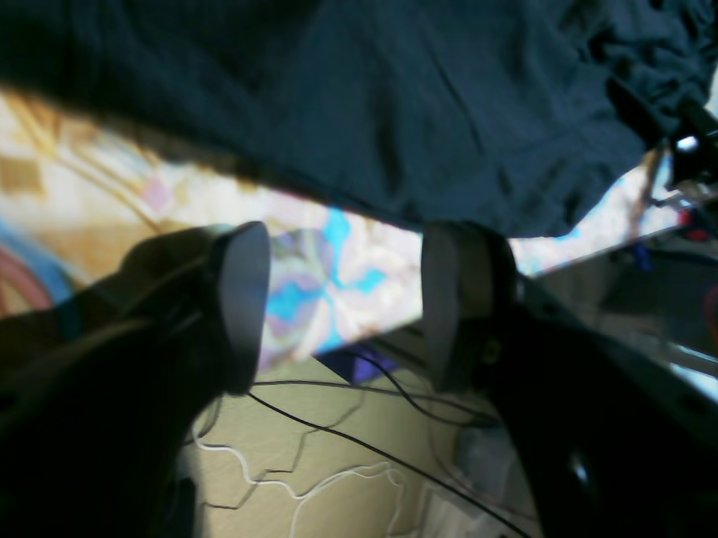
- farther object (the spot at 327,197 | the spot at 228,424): the spot at 228,424
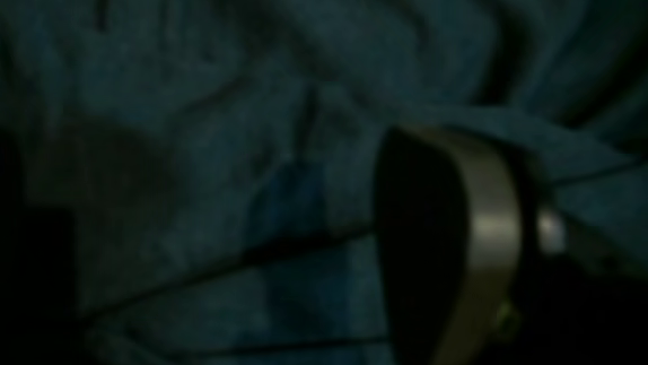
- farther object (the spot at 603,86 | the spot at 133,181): the spot at 603,86
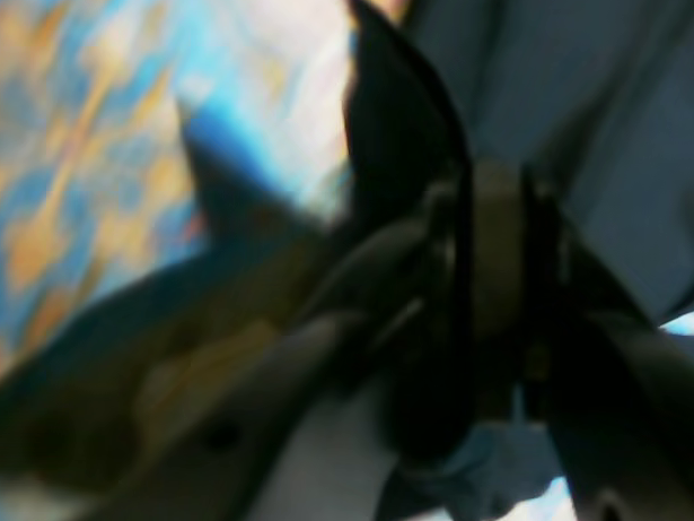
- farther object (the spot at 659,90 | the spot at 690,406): the spot at 659,90
